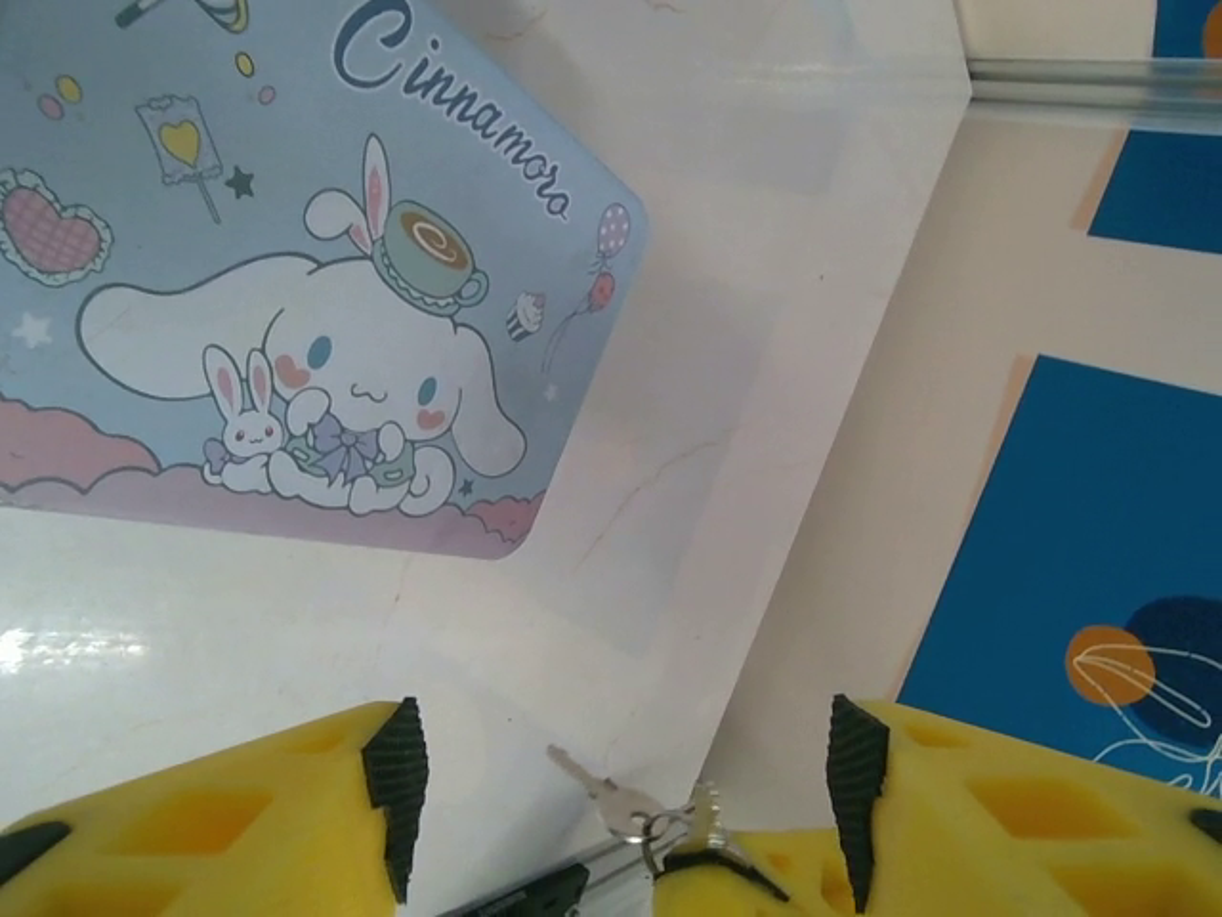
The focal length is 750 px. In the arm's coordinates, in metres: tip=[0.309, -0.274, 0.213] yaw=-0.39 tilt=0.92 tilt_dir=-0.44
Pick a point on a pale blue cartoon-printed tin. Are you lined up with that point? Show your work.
Pale blue cartoon-printed tin: at (316, 272)
Where the gripper would land if it went straight down: (181, 462)
Error right in the picture ≈ 0.039 m
Error up in the picture ≈ 0.032 m
Picture right, in the arm's axes = (cos(yaw), sin(yaw)) = (cos(-0.39), sin(-0.39)) = (0.925, -0.380)
Picture up, in the arm's axes = (-sin(yaw), cos(yaw)) = (0.380, 0.925)
Move = error right × picture right + error up × picture up = 0.039 × (0.925, -0.380) + 0.032 × (0.380, 0.925) = (0.048, 0.015) m
New position = tip + move = (0.309, -0.274) + (0.048, 0.015) = (0.357, -0.259) m
Length of the move = √(0.048² + 0.015²) = 0.050 m
Lined up (within 0.02 m)? 0.050 ≥ 0.02, so no
